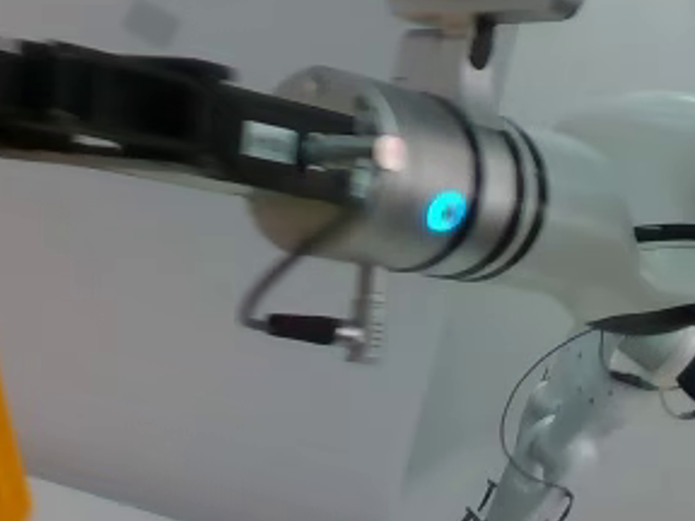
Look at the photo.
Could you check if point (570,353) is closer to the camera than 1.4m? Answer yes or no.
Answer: No
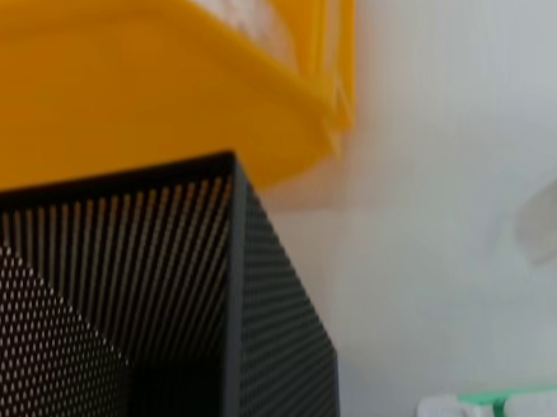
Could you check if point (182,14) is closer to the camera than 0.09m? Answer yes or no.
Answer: No
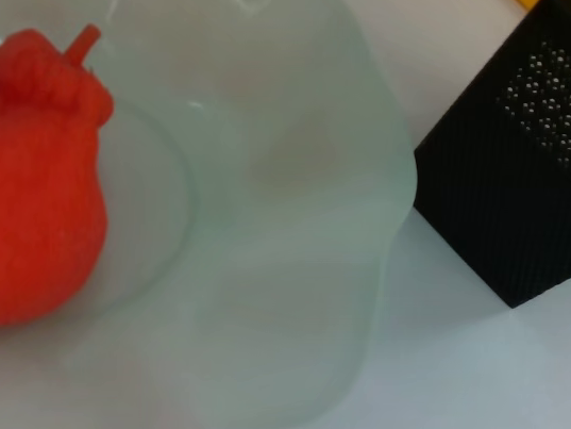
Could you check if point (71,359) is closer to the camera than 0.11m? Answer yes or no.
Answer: No
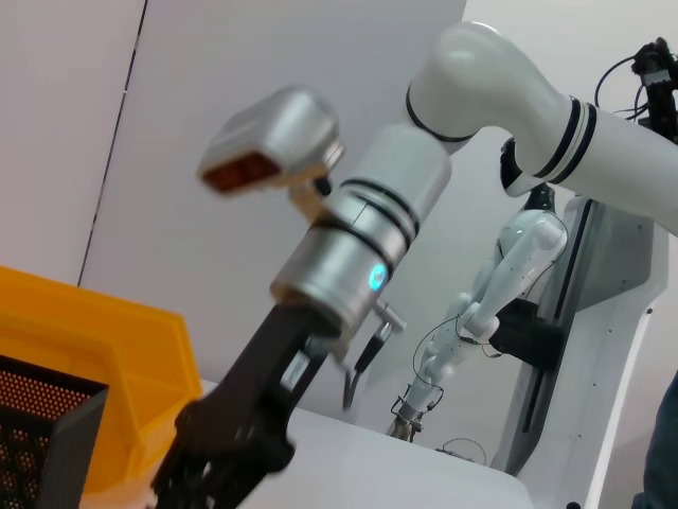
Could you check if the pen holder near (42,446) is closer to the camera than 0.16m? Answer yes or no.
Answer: No
